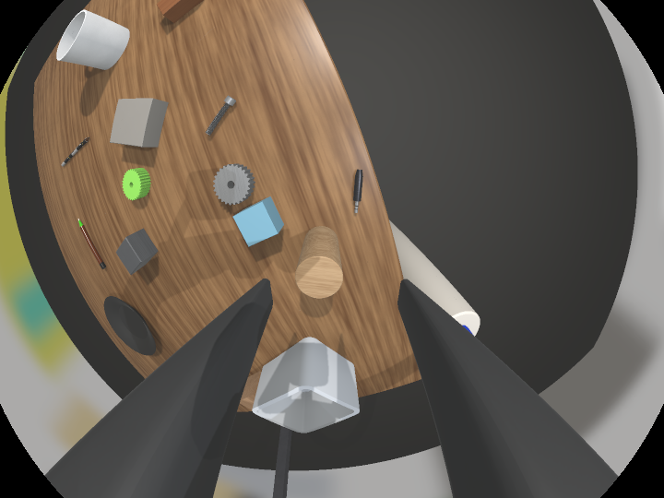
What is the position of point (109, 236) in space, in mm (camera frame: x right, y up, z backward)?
(-377, 21, -254)

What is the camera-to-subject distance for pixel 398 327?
0.320m

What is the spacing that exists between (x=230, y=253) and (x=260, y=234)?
0.075 m

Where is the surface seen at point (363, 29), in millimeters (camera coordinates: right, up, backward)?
(160, 1104, -756)

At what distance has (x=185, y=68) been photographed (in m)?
0.178

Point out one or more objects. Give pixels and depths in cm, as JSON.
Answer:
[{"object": "gear", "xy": [240, 183], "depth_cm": 22.2}, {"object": "block", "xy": [259, 221], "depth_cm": 21.9}, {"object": "cylinder", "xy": [319, 264], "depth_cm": 18.1}, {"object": "plug", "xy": [358, 188], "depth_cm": 23.7}, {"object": "bin", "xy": [313, 374], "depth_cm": 25.8}, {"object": "bolt", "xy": [220, 114], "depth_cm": 20.1}]

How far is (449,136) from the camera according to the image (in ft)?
3.195

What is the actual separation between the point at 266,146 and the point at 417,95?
1.058 meters

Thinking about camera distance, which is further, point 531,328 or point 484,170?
point 531,328

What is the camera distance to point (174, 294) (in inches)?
11.55

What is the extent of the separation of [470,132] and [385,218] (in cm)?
114.6

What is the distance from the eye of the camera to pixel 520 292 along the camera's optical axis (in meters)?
1.362

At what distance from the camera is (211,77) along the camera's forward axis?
7.39 inches

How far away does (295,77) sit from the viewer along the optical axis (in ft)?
0.644

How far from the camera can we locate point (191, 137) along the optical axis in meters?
0.214

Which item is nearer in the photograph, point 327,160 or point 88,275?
point 327,160

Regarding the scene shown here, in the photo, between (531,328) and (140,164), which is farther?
(531,328)

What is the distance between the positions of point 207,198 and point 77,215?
0.338 m
